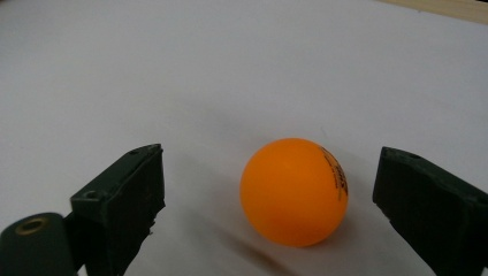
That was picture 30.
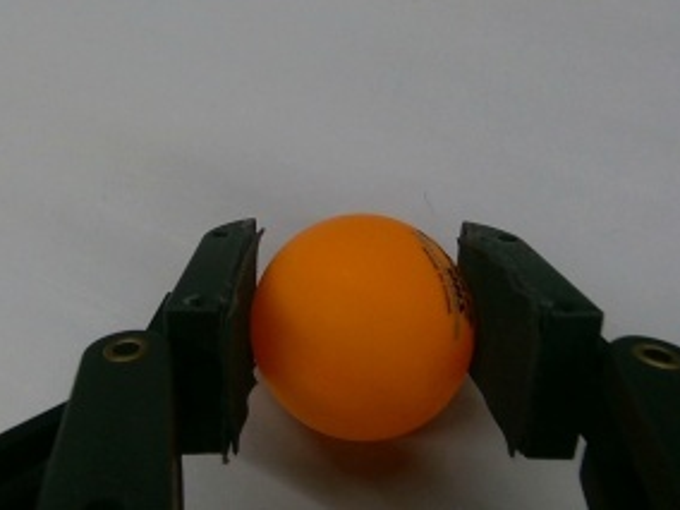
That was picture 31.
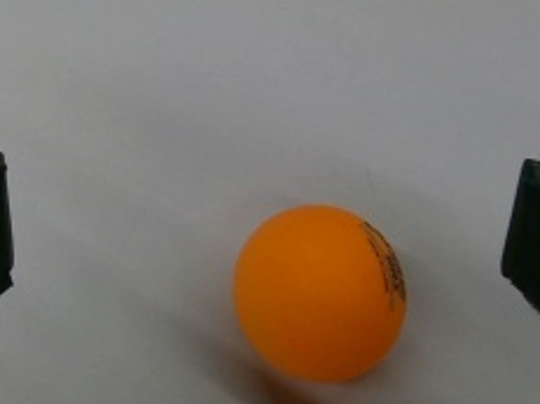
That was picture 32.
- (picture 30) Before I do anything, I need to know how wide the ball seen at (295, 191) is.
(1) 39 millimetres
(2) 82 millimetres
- (1) 39 millimetres
